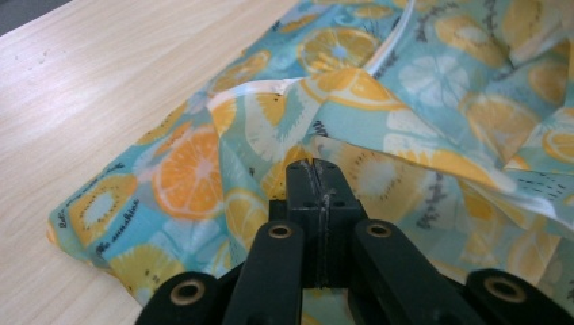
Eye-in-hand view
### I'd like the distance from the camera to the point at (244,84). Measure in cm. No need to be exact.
It's about 16 cm away.

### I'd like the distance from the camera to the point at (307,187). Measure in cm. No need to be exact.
It's about 9 cm away.

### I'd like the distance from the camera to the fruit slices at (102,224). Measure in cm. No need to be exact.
It's about 14 cm away.

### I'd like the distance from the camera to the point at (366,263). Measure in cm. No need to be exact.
It's about 6 cm away.

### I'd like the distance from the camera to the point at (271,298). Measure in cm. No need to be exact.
It's about 5 cm away.

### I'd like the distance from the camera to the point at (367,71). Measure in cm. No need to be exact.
It's about 17 cm away.

